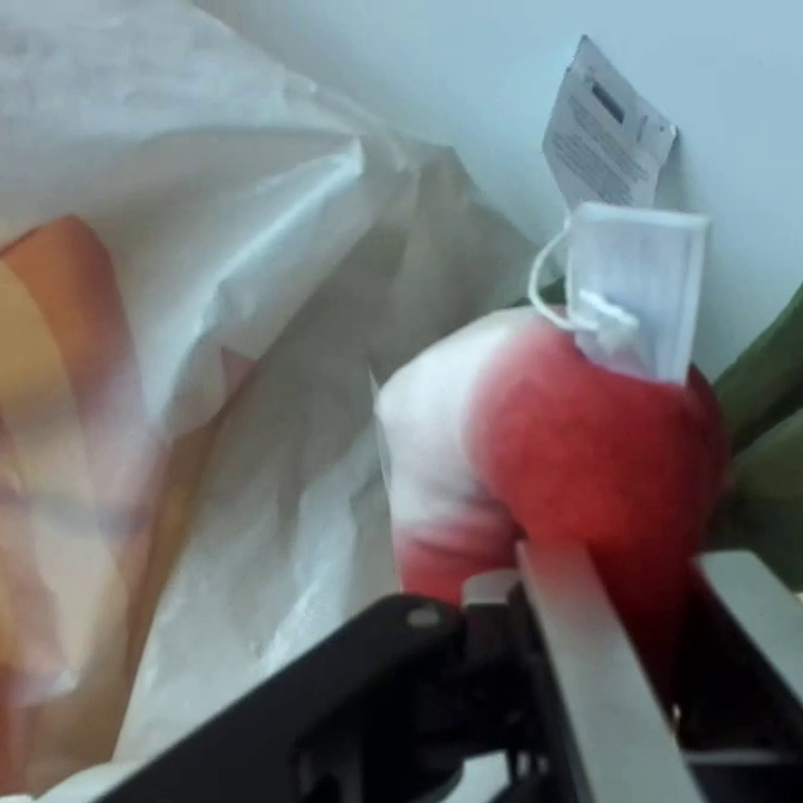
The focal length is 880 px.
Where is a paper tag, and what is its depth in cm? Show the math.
Position in the image: (613, 133)
Opposite edges: (552, 114), (667, 152)
Size in pixels = √((667 − 552)² + (152 − 114)²) = 121 px
True size ≈ 3.0 cm
Depth = focal length × true size ÷ size in pixels = 880 × 3.0 ÷ 121 = 21.8 cm
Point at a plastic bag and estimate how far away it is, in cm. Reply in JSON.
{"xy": [37, 225], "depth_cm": 17.2}
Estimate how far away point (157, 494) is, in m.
0.209
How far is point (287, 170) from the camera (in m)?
0.174
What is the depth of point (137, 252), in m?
0.184
